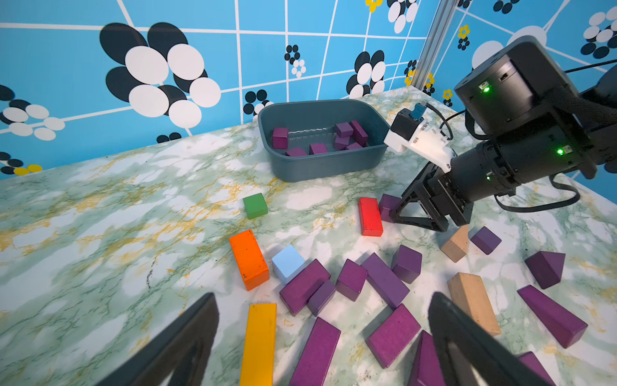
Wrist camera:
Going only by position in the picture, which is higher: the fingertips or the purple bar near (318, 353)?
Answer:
In the picture, the fingertips appear higher than the purple bar near (318, 353).
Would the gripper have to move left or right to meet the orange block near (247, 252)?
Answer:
Left, judging by the image.
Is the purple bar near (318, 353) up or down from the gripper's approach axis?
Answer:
Move the gripper down.
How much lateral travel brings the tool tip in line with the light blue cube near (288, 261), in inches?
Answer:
I'd say 1.5 inches to the left.
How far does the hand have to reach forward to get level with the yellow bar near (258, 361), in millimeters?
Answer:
Approximately 50 millimeters.
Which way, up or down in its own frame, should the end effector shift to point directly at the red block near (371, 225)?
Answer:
Move down.
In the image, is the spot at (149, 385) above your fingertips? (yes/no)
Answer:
No.
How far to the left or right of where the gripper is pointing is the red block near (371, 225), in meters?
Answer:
From here, 0.080 meters to the right.
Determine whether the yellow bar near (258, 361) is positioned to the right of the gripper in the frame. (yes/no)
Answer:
no
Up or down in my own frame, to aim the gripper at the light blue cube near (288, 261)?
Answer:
It's down.
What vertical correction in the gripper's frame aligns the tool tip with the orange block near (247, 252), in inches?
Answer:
Go 4.1 inches down.
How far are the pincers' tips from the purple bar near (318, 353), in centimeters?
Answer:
roughly 16.7 centimeters
